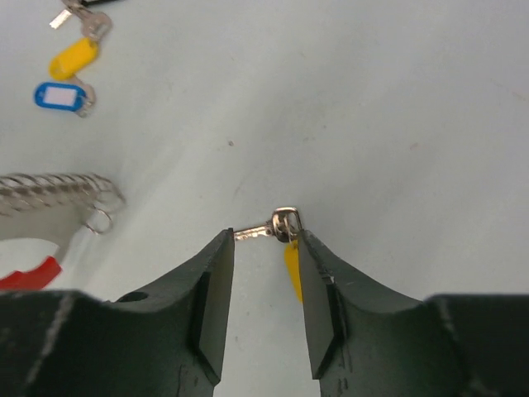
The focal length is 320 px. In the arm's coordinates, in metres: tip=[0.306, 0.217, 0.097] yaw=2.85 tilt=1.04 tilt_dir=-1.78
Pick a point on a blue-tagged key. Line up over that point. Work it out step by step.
Blue-tagged key: pixel (60, 96)
Spot straight below the gripper: (284, 240)
Error right in the picture ≈ -0.186 m
Error up in the picture ≈ 0.122 m
Picture right, in the arm's axes = (cos(yaw), sin(yaw)) = (cos(2.85), sin(2.85)) = (-0.958, 0.287)
Picture up, in the arm's axes = (-sin(yaw), cos(yaw)) = (-0.287, -0.958)
Move = error right * picture right + error up * picture up = -0.186 * (-0.958, 0.287) + 0.122 * (-0.287, -0.958) = (0.143, -0.170) m
New position = tip + move = (0.306, 0.217) + (0.143, -0.170) = (0.449, 0.047) m
Distance to move = sqrt(0.143^2 + (-0.170)^2) = 0.222 m
Already lined up (within 0.02 m)? 0.222 >= 0.02, so no
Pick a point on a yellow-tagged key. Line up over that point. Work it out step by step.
Yellow-tagged key: pixel (279, 224)
Spot straight below the gripper: (284, 240)
Error right in the picture ≈ -0.003 m
Error up in the picture ≈ 0.011 m
Picture right, in the arm's axes = (cos(yaw), sin(yaw)) = (cos(2.85), sin(2.85)) = (-0.958, 0.287)
Picture up, in the arm's axes = (-sin(yaw), cos(yaw)) = (-0.287, -0.958)
Move = error right * picture right + error up * picture up = -0.003 * (-0.958, 0.287) + 0.011 * (-0.287, -0.958) = (0.000, -0.011) m
New position = tip + move = (0.306, 0.217) + (0.000, -0.011) = (0.306, 0.206) m
Distance to move = sqrt(0.000^2 + (-0.011)^2) = 0.011 m
Already lined up (within 0.02 m)? 0.011 < 0.02, so yes
